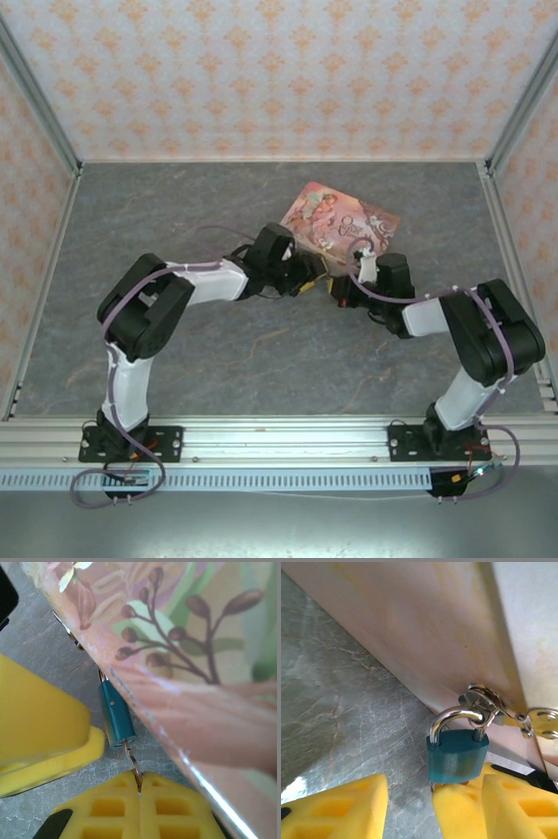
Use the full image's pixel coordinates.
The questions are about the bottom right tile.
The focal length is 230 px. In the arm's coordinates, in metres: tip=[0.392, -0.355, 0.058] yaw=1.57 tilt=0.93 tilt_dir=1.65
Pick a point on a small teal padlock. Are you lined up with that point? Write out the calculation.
Small teal padlock: at (457, 755)
Going straight down, the gripper lands at: (370, 751)
Offset right in the image ≈ 0.012 m
Offset up in the image ≈ 0.009 m
Image right, in the arm's axes = (cos(yaw), sin(yaw)) = (cos(1.57), sin(1.57)) = (0.001, 1.000)
Image up, in the arm's axes = (-sin(yaw), cos(yaw)) = (-1.000, 0.001)
Move = offset right · image right + offset up · image up = 0.012 · (0.001, 1.000) + 0.009 · (-1.000, 0.001) = (-0.009, 0.012) m
Target = tip + move = (0.392, -0.355) + (-0.009, 0.012) = (0.383, -0.343) m
Length of the move = √((-0.009)² + 0.012²) = 0.015 m
Lined up (within 0.02 m)? 0.015 < 0.02, so yes
